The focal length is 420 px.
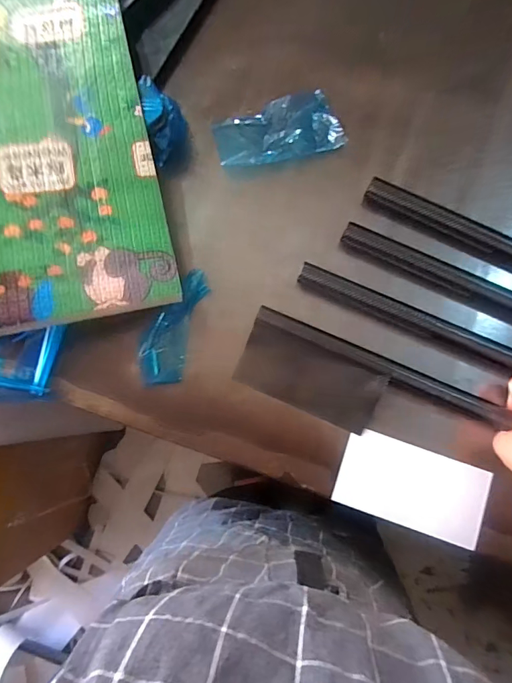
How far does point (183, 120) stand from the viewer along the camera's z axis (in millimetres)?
490

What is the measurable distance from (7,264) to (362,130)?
414 millimetres

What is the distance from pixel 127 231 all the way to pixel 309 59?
1.018 ft

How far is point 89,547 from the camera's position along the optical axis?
119.3 centimetres

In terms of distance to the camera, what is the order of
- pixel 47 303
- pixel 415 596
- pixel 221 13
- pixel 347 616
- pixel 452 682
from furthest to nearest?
1. pixel 415 596
2. pixel 221 13
3. pixel 47 303
4. pixel 347 616
5. pixel 452 682

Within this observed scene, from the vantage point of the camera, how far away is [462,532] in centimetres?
42.8

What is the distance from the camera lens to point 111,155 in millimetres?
433

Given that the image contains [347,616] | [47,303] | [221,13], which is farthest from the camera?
[221,13]

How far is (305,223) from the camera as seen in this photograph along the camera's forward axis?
1.561 feet

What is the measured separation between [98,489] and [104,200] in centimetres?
101.3

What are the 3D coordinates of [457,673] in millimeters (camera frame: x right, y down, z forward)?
(103, 170, 215)

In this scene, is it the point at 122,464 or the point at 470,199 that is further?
the point at 122,464

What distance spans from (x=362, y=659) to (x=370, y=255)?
36.9 centimetres

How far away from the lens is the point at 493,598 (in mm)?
1082

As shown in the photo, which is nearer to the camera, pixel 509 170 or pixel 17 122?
pixel 17 122

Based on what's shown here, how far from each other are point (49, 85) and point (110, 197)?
13.5 cm

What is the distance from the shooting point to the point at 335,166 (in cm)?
48.7

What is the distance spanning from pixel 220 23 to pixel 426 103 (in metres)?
0.273

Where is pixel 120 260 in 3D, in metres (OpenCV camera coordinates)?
(-0.137, -0.082, 0.426)

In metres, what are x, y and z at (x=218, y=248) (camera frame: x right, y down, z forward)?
(-0.043, -0.104, 0.473)

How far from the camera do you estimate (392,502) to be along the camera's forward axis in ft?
1.454

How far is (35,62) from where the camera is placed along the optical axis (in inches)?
17.39

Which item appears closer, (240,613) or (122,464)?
(240,613)
